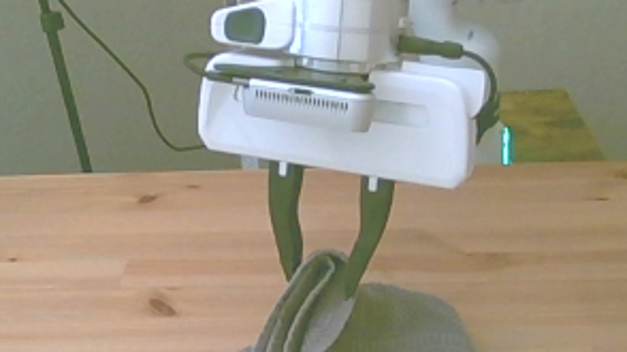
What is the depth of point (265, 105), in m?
0.586
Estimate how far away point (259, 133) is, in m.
0.593
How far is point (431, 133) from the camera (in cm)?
55.1
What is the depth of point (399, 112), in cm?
55.7
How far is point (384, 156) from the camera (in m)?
0.567
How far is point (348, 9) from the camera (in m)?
0.523
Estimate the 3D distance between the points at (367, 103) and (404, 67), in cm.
3.6
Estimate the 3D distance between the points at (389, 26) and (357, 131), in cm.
7.4
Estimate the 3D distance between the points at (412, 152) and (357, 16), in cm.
9.8
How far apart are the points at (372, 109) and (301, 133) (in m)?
0.054
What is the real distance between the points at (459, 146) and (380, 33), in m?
0.090
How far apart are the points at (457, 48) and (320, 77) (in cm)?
9.2
